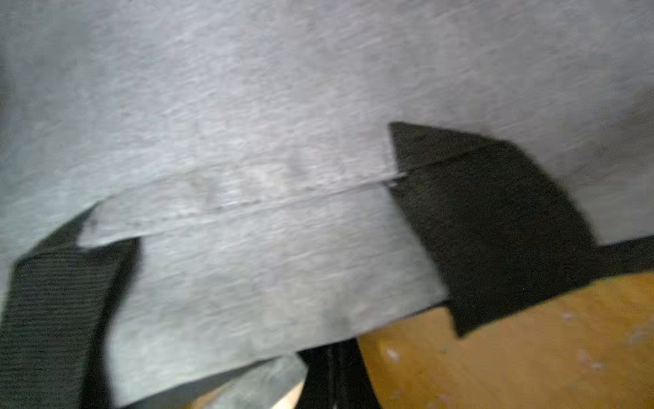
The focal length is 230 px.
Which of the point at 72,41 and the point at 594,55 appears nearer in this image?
the point at 594,55

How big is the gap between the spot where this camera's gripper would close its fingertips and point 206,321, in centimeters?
4.8

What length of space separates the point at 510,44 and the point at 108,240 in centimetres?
14.4

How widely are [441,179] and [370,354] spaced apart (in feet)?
0.23

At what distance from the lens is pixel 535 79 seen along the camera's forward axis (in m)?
0.07

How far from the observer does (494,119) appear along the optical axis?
75 millimetres

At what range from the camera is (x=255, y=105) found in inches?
3.10

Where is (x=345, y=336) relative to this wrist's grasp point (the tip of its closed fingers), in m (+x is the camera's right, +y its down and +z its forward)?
(0.006, -0.009, -0.018)

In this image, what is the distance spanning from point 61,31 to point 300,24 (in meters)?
0.10

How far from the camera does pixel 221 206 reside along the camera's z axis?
0.07 meters

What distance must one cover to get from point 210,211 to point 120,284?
0.116ft

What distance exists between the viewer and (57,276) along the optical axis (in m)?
0.07

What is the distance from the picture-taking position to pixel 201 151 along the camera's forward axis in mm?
78

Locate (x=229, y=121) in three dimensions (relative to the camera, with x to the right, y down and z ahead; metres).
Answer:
(-0.033, -0.026, 0.078)

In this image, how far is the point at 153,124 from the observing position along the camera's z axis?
8.1 centimetres

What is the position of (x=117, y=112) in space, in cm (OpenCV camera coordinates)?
(-7.6, -3.1, 8.3)

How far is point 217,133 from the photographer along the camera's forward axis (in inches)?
3.07

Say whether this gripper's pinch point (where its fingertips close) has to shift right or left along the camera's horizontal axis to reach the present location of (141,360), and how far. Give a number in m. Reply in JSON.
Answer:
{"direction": "left", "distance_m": 0.056}

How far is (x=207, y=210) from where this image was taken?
72 mm

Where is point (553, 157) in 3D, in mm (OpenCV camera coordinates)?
(72, -14, 73)

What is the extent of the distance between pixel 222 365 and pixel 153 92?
91mm

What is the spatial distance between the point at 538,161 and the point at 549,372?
0.07 meters
